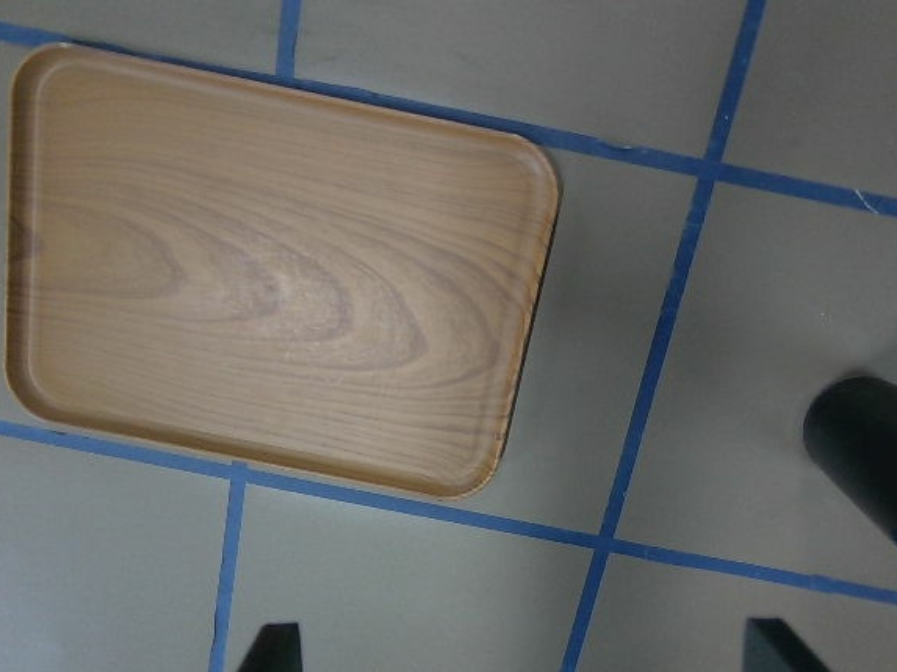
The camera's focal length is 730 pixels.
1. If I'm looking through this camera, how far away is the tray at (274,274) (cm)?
Somewhere near 43.5 cm.
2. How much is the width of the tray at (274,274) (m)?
0.314 m, roughly.
